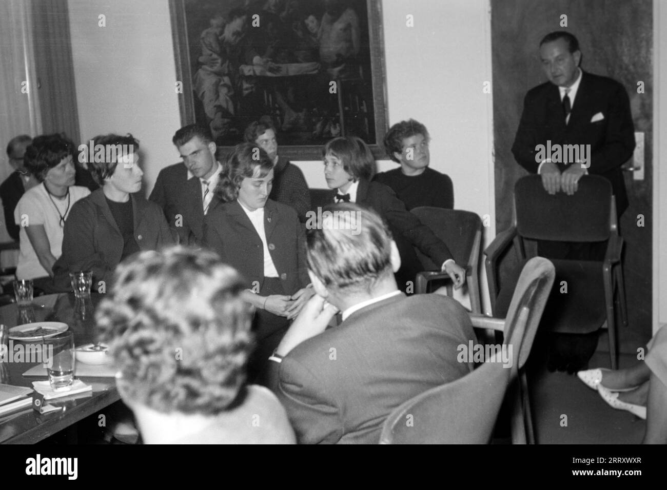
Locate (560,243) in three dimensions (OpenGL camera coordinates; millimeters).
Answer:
(1249, 10, -3811)

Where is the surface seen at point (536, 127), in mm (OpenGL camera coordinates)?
(1126, 650, -3836)

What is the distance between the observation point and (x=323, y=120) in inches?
173

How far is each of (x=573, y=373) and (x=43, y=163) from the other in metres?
2.93

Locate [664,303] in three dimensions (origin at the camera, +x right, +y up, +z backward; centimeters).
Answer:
(177, -31, -369)

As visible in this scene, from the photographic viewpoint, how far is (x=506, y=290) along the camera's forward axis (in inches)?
123

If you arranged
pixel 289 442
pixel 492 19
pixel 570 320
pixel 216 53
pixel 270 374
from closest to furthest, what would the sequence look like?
1. pixel 289 442
2. pixel 270 374
3. pixel 570 320
4. pixel 492 19
5. pixel 216 53

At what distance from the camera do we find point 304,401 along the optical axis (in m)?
1.40

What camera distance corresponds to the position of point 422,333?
4.83 ft

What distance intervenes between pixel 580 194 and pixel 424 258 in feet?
2.85

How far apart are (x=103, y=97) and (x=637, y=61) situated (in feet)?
11.7

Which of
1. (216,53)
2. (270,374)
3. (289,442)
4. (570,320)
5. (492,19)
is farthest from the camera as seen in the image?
(216,53)

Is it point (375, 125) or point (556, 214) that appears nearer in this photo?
point (556, 214)

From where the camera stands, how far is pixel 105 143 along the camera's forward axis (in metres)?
3.20

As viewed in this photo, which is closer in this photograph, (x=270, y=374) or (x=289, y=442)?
(x=289, y=442)

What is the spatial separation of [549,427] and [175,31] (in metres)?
3.50

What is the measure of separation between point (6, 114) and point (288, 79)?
6.41 ft

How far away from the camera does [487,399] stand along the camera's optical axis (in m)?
1.27

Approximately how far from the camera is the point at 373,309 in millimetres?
1510

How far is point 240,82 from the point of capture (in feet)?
15.1

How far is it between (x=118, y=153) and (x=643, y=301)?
2826 mm

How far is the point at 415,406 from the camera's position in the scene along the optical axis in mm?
1121
